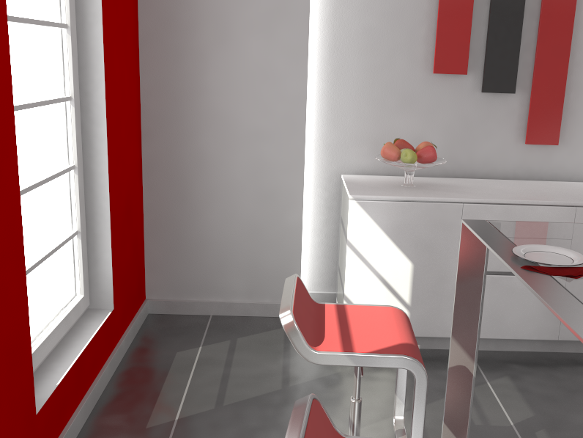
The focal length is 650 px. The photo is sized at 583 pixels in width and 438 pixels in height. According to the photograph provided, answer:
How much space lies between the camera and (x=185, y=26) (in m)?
3.64

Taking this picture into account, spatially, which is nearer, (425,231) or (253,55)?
(425,231)

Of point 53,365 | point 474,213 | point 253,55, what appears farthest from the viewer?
point 253,55

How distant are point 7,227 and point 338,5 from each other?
96.5 inches

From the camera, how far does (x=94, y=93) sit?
305cm

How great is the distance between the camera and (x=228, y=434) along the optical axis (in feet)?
9.10

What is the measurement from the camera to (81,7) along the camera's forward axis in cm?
296

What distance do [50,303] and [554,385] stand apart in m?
2.45

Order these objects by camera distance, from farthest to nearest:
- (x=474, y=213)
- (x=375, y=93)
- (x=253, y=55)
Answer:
1. (x=375, y=93)
2. (x=253, y=55)
3. (x=474, y=213)

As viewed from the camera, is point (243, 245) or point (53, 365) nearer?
point (53, 365)

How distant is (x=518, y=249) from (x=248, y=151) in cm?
211

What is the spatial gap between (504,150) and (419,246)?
102 cm

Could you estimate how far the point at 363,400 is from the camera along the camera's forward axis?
3.07 meters

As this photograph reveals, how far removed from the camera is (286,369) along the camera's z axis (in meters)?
3.36

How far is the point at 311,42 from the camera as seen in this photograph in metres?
3.86

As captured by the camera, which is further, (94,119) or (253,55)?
(253,55)

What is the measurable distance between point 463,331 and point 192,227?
1938 mm

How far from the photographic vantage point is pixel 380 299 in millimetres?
3516

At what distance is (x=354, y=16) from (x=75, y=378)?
8.19ft

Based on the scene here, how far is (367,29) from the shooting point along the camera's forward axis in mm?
3835

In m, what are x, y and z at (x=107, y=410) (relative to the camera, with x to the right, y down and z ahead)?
(-0.83, 0.86, 2.94)

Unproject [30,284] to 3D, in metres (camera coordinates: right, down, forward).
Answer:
(-1.02, 0.25, 2.56)

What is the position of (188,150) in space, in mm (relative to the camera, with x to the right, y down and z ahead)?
(-599, -397, 3806)
